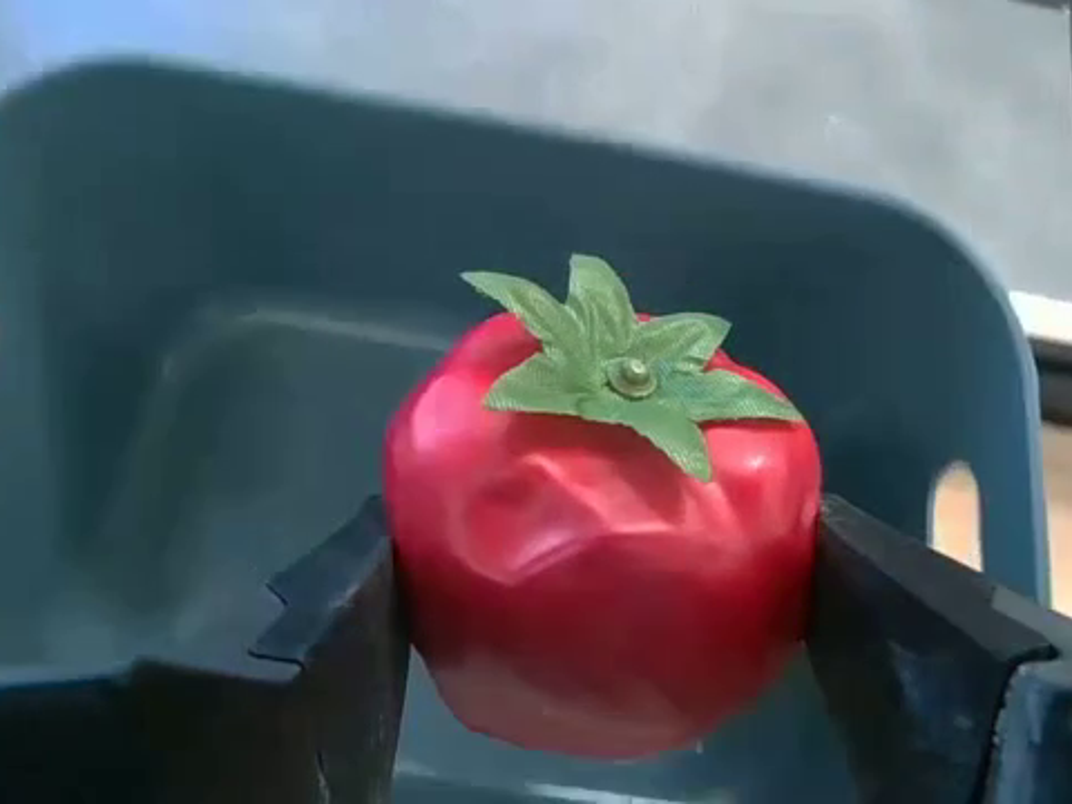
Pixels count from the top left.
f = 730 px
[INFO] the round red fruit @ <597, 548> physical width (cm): 5.5
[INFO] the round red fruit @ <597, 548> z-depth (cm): 8.0
